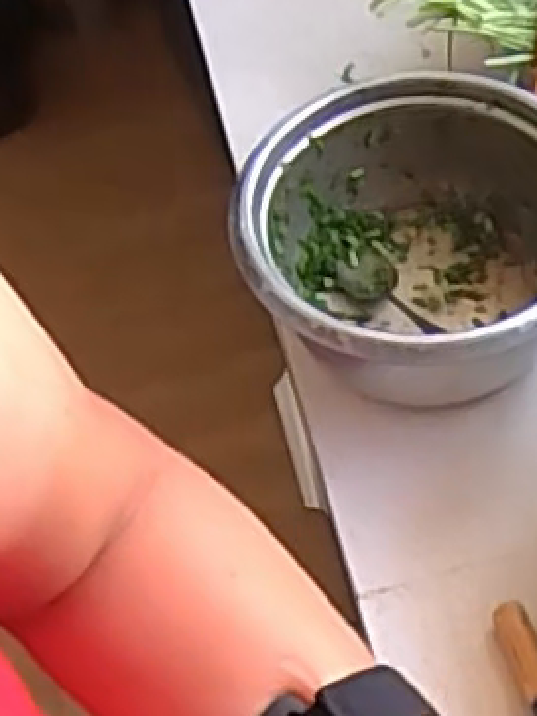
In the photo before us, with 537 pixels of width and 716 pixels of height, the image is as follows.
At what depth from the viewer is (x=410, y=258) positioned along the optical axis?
0.828 meters

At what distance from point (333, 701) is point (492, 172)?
52.8 centimetres

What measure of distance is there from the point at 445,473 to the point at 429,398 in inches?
1.96

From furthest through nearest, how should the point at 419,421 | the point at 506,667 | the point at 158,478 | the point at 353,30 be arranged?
the point at 353,30, the point at 419,421, the point at 506,667, the point at 158,478

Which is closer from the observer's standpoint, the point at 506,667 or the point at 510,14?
the point at 506,667

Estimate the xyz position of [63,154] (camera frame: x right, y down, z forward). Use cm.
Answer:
(-34.2, -34.5, 195.5)

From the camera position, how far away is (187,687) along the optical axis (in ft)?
1.173

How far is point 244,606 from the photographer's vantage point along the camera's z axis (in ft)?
1.210

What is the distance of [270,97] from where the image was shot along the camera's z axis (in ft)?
3.212

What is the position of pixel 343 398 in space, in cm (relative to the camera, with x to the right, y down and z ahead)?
(5.0, 2.6, 76.0)

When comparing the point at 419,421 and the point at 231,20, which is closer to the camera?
the point at 419,421

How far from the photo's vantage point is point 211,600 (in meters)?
0.368

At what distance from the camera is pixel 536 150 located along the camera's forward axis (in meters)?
0.763

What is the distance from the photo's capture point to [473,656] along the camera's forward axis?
673 millimetres

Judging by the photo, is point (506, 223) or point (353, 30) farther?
point (353, 30)

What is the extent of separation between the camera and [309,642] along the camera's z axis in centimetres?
36.3

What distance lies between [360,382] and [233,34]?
0.412 meters

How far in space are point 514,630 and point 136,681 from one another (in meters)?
0.328

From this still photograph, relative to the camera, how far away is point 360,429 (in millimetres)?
757

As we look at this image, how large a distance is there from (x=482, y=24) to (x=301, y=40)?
0.738ft

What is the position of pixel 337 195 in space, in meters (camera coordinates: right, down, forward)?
(0.050, -0.118, 0.823)

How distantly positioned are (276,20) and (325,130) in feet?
0.917

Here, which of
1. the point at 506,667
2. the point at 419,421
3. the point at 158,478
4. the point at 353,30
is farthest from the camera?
the point at 353,30
